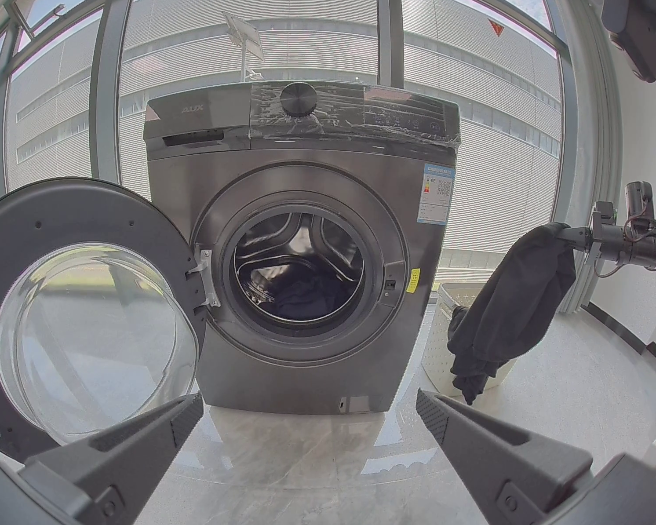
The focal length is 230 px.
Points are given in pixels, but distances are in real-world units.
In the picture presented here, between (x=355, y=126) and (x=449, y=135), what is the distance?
0.568ft

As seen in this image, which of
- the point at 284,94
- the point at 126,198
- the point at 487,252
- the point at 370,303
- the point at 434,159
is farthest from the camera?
the point at 487,252

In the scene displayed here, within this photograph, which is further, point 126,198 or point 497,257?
point 497,257

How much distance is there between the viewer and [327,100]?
1.094ft

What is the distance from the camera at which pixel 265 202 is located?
0.40m

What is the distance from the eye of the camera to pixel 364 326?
50.2cm

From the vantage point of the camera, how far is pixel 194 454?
0.43 meters

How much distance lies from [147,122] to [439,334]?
96.7 cm

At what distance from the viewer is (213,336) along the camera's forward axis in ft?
1.57

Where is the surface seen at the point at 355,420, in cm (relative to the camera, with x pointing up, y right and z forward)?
(-48.5, 9.6, 61.0)

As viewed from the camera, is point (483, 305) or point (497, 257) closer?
point (483, 305)

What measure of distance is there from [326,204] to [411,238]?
174 millimetres

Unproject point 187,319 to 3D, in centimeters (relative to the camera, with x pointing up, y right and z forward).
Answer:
(-8.1, -20.2, 28.6)

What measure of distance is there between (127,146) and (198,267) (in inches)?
46.53

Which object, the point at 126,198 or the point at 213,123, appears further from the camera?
the point at 213,123

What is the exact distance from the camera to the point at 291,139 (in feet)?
1.15

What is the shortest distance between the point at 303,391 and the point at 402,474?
14.28 inches

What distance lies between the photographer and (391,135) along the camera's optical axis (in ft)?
1.17

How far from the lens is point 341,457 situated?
0.49 metres

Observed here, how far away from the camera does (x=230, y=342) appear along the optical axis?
19.18 inches

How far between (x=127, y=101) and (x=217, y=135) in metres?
1.22

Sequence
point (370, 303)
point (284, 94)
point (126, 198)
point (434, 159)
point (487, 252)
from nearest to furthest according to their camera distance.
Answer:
point (126, 198)
point (284, 94)
point (434, 159)
point (370, 303)
point (487, 252)

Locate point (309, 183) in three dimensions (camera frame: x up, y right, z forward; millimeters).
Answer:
(139, -31, 391)
